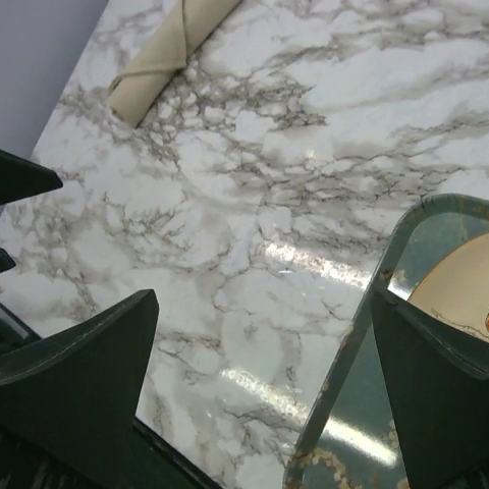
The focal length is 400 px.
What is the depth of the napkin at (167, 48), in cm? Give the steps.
Physical size: about 5.6 cm
Opposite edges: (152, 36), (185, 64)
Size in pixels = sqrt((185 - 152)^2 + (64 - 36)^2) = 43 px
Depth = focal length * physical size / size in pixels = 400 * 5.6 / 43 = 52.1 cm
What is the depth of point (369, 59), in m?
0.43
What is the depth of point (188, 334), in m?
0.44
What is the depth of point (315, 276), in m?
0.39
